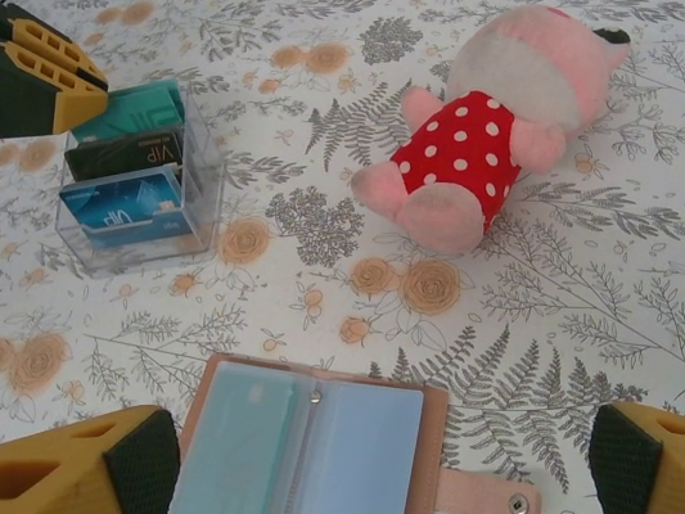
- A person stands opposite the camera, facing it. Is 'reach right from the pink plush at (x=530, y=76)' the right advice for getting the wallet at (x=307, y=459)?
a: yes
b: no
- a
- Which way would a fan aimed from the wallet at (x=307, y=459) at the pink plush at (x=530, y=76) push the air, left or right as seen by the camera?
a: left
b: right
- b
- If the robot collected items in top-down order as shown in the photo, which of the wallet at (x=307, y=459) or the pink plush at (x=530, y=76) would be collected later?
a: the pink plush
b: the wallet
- b
